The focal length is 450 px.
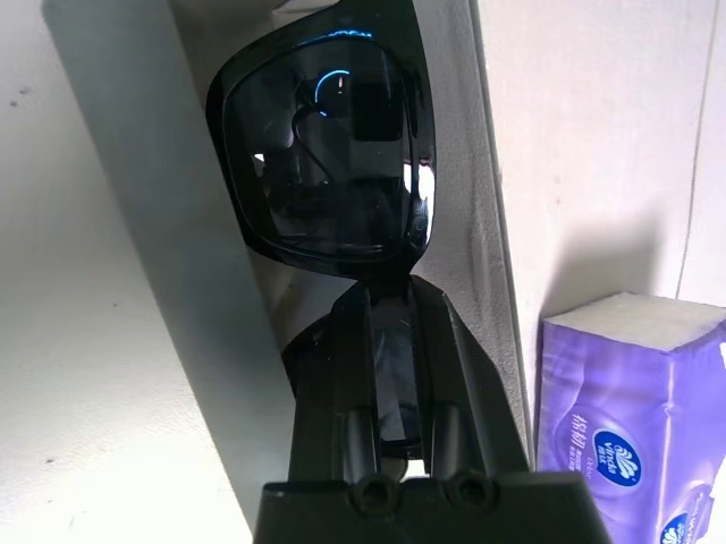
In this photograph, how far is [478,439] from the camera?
0.247ft

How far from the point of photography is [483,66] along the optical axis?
15.8cm

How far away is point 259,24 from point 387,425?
0.114 m

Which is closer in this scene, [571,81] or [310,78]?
[310,78]

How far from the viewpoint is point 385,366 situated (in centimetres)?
12.1

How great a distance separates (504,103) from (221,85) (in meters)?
0.110

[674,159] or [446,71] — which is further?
[674,159]

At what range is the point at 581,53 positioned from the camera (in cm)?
18.6

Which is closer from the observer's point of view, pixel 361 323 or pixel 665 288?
pixel 361 323

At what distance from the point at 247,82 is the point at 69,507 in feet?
0.362

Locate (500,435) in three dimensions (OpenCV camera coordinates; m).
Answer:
(0.025, 0.028, 0.076)

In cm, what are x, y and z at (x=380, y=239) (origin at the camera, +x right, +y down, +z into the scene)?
(0.6, -0.8, 11.3)

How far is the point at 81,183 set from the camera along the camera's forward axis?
0.326 ft

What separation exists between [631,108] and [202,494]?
240mm

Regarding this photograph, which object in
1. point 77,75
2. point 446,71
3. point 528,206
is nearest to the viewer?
point 77,75

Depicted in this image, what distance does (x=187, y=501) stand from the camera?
12.3cm

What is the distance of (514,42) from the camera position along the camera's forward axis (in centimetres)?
16.5

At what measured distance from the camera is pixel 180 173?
0.105 metres

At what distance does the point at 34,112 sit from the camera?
0.307ft

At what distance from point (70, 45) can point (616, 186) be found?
0.724 ft

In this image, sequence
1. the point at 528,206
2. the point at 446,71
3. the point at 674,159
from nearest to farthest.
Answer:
1. the point at 446,71
2. the point at 528,206
3. the point at 674,159

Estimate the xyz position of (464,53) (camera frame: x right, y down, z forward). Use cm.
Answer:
(3.7, -7.5, 15.3)

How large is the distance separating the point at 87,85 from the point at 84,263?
0.130ft
